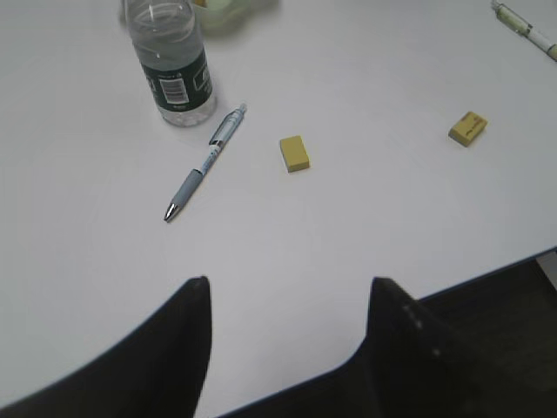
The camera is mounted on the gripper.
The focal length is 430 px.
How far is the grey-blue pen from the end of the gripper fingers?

0.300 metres

